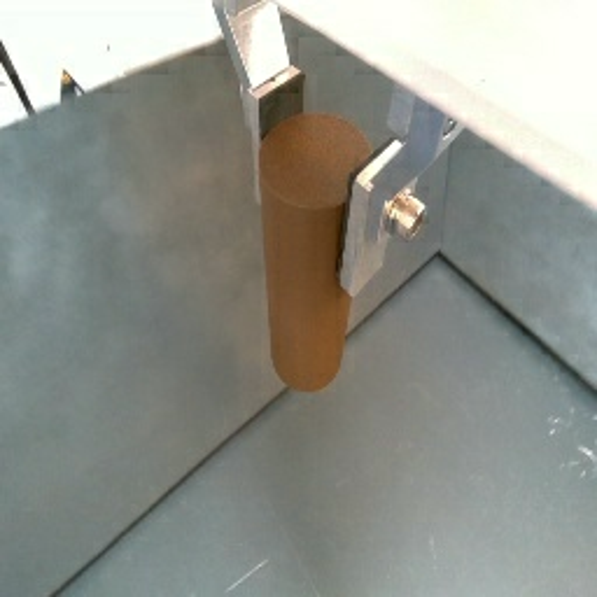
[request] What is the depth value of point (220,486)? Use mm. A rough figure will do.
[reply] Approximately 270 mm
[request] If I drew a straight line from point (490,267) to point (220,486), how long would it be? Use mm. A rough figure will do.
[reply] Approximately 288 mm
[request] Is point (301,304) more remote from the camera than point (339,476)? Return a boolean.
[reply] False
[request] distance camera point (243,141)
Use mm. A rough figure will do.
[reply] Approximately 282 mm
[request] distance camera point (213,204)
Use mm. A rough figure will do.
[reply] Approximately 272 mm
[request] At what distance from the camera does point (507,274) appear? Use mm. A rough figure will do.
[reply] Approximately 340 mm
